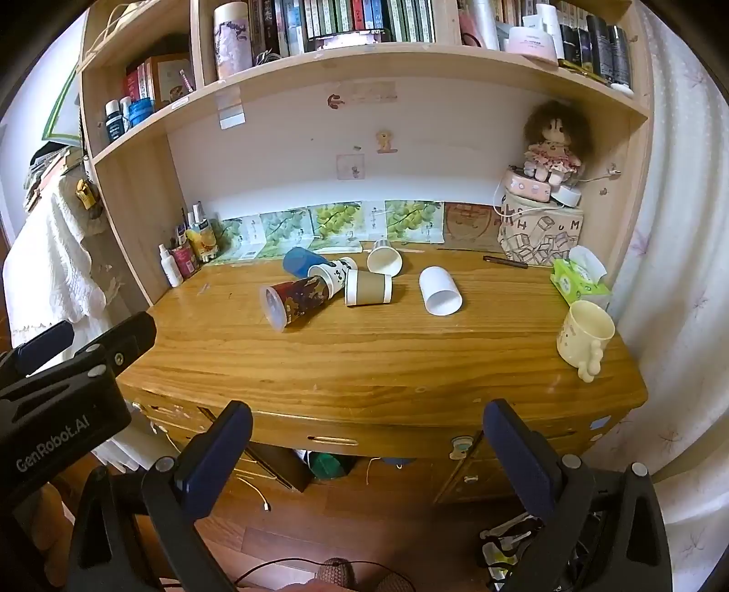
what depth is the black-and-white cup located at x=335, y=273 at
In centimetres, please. 52.3 cm.
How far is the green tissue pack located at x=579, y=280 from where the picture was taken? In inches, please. Looks like 17.3 in.
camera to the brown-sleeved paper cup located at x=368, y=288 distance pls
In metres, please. Estimated at 0.493 m.
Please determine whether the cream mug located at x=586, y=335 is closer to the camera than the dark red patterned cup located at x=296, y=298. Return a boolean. True
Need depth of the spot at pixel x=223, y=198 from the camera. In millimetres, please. That's 694 mm.
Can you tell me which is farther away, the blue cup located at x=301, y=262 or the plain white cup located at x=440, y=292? I'd go with the blue cup.
